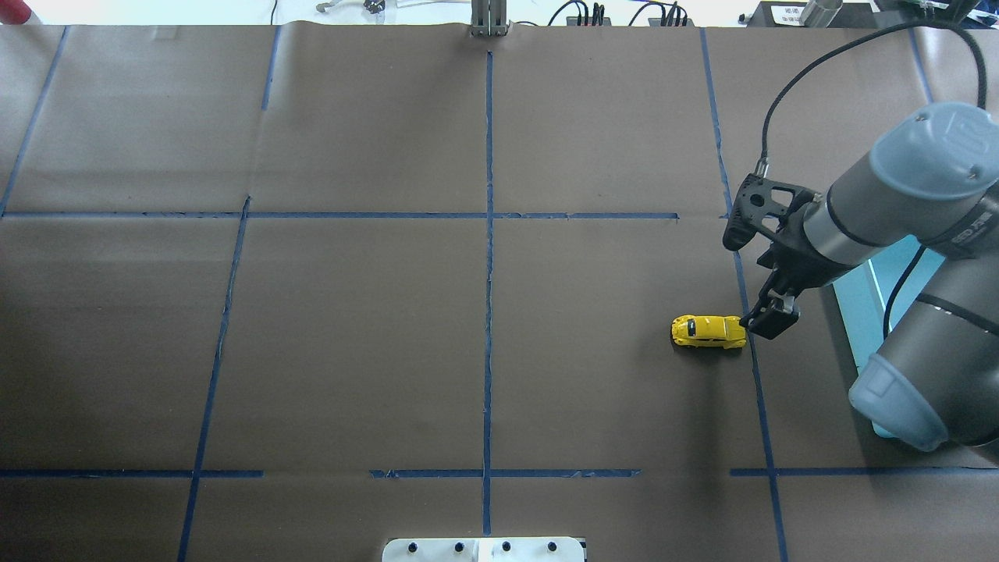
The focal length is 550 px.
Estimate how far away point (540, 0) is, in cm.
120.3
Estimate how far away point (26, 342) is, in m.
0.814
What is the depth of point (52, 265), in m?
0.858
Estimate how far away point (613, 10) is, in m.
1.192
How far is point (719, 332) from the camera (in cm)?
79.2
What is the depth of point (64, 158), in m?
0.930
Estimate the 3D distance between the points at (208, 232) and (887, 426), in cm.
92.7
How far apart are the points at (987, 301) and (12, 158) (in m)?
1.325
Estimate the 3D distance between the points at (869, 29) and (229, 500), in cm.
137.1
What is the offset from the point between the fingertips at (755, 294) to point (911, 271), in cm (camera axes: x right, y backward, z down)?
11.3, 11.6, -2.8
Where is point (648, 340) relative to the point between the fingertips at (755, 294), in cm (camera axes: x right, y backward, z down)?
-10.1, -12.9, 7.3
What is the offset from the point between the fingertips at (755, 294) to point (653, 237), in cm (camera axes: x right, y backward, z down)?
-7.5, -19.4, -8.8
